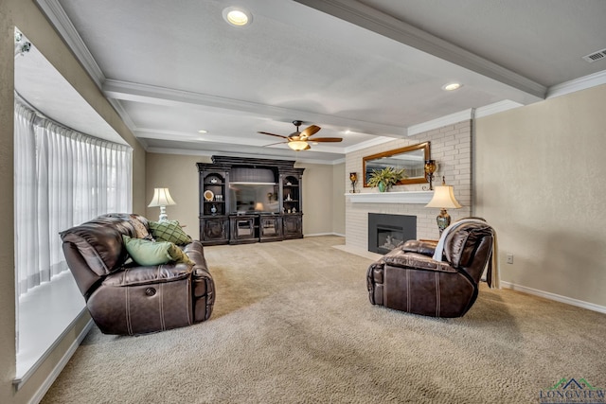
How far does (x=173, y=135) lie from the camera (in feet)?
16.2

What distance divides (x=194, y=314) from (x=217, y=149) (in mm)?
4753

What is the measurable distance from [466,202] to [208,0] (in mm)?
3877

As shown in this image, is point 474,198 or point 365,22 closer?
point 365,22

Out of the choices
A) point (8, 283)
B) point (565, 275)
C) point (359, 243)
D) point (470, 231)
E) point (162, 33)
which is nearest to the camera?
point (8, 283)

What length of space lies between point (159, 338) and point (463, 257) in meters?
2.72

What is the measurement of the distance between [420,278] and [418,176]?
2.56m

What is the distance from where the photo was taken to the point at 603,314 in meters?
2.56

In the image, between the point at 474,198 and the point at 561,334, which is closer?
the point at 561,334

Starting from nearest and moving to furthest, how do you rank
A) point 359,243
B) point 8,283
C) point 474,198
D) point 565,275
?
1. point 8,283
2. point 565,275
3. point 474,198
4. point 359,243

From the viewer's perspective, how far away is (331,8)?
1.57 m

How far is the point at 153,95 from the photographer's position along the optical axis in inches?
114

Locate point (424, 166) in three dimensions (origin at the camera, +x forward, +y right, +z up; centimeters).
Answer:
(433, 205, 59)

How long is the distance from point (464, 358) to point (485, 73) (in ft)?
7.94

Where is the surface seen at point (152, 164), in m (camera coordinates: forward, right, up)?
(6.10, -3.57, 0.90)

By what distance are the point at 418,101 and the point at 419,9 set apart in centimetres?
181

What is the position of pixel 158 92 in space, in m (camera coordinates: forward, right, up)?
(2.91, -1.64, 1.25)

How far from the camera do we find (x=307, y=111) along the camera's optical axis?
146 inches

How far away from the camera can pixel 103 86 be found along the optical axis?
8.82 ft

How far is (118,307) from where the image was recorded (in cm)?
206

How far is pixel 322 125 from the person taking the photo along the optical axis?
157 inches

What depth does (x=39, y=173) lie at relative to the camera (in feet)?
8.30

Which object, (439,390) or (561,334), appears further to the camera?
(561,334)
